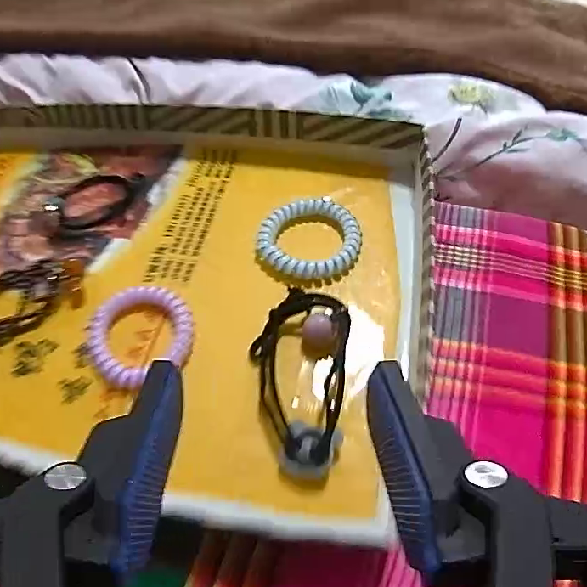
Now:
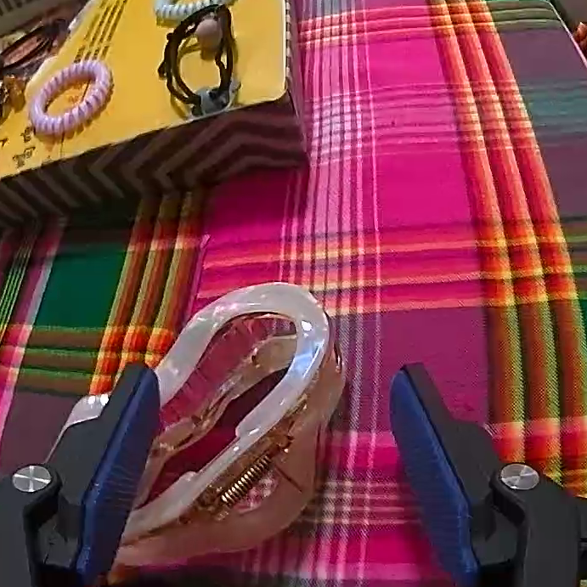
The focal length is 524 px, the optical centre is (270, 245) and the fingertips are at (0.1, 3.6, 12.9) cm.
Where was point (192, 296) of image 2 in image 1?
out of view
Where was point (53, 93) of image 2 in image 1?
[120, 312]
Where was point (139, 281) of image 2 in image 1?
out of view
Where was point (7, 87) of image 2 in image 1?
[66, 272]
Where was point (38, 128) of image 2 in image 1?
[96, 362]
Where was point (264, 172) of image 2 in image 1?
[344, 549]
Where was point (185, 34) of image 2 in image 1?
[290, 313]
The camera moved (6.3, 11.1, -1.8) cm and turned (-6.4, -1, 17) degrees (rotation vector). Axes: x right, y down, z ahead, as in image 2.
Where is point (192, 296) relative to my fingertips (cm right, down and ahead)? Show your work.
Match in image 1: out of view, so can't triangulate
Depth by eye ≈ 17.8 cm
Right of the camera = (x − centre x) × depth ÷ focal length = (192 − 270) × 17.8 ÷ 524 = -2.6 cm
Down from the camera = (y − centre y) × depth ÷ focal length = (296 − 245) × 17.8 ÷ 524 = 1.7 cm
Offset = (right, down, depth) − fingertips = (-2.6, 1.7, 17.8) − (0.1, 3.6, 12.9) = (-2.7, -1.9, 4.9) cm
Would the fingertips close on that exact spot? no
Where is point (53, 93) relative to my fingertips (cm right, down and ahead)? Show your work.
Match in image 1: (120, 312)
Lens distortion: too large to triangulate
Depth by eye ≈ 26.9 cm
Right of the camera ≈ -12.2 cm
Down from the camera ≈ -8.5 cm
Offset = (right, down, depth) − fingertips = (-12.2, -8.5, 26.9) − (0.1, 3.6, 12.9) = (-12.3, -12.1, 14.0) cm
Would the fingertips close on that exact spot? no
